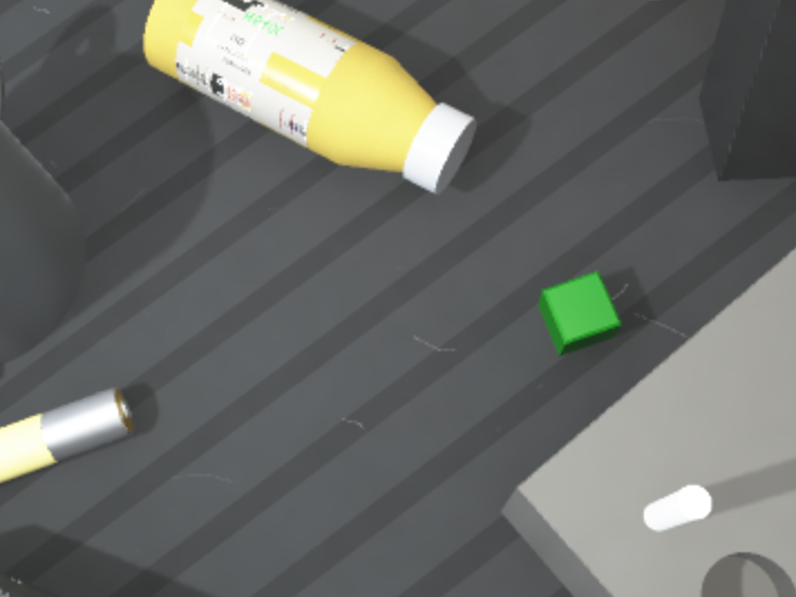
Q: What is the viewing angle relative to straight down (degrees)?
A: Approx. 16°
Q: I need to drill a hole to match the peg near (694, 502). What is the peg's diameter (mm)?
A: Approx. 7 mm
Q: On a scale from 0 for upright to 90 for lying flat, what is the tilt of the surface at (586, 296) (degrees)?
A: Approx. 90°
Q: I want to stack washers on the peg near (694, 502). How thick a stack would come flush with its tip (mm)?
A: Approx. 41 mm
